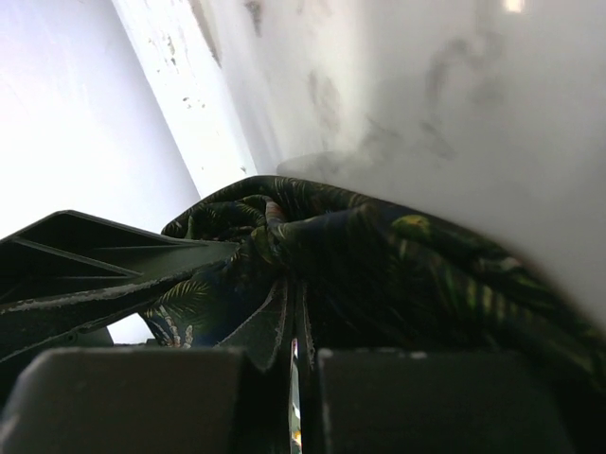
depth of the surface at x=179, y=415
In cm, please.
About 3.1 cm from the camera.

depth of the surface at x=276, y=145
In cm, please.
About 11.8 cm from the camera.

depth of the surface at x=207, y=335
In cm, please.
About 13.5 cm from the camera.

depth of the surface at x=234, y=300
In cm, please.
About 13.2 cm from the camera.

